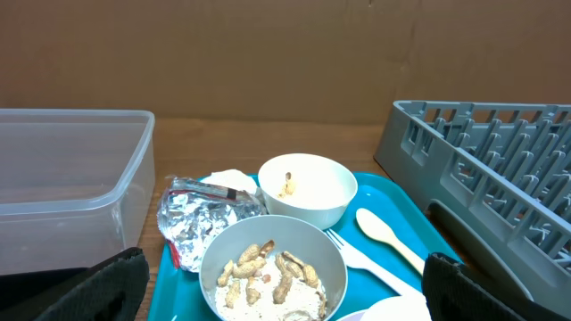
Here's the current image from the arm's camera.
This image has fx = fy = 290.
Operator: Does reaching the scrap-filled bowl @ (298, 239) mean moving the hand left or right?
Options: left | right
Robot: right
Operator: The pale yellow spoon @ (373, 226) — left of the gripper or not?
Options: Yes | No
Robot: No
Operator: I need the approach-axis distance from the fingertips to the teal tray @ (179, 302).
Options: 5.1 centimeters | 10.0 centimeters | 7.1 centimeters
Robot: 10.0 centimeters
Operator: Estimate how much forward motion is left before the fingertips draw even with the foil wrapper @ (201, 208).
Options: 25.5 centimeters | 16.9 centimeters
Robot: 16.9 centimeters
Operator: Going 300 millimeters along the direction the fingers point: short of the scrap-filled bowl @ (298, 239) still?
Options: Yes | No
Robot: No
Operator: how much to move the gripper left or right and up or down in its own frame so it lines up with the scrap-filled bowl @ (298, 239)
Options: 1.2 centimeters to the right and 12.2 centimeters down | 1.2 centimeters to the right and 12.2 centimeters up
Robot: 1.2 centimeters to the right and 12.2 centimeters down
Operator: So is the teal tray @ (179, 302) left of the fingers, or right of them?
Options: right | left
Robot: left
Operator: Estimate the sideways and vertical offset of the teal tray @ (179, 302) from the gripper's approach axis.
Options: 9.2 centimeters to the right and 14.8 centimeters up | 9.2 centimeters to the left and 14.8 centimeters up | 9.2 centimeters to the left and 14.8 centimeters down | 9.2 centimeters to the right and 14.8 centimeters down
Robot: 9.2 centimeters to the left and 14.8 centimeters down
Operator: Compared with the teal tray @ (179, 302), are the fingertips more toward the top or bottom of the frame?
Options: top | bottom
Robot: top
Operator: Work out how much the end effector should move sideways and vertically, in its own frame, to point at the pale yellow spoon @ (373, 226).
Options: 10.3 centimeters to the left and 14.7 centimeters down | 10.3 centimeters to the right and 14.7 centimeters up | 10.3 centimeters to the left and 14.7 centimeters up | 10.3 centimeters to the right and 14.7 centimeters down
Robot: 10.3 centimeters to the right and 14.7 centimeters down
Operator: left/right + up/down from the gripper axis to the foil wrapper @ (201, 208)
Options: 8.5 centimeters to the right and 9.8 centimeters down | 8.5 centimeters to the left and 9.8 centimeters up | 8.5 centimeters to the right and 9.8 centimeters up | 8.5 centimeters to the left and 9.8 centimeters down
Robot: 8.5 centimeters to the left and 9.8 centimeters down
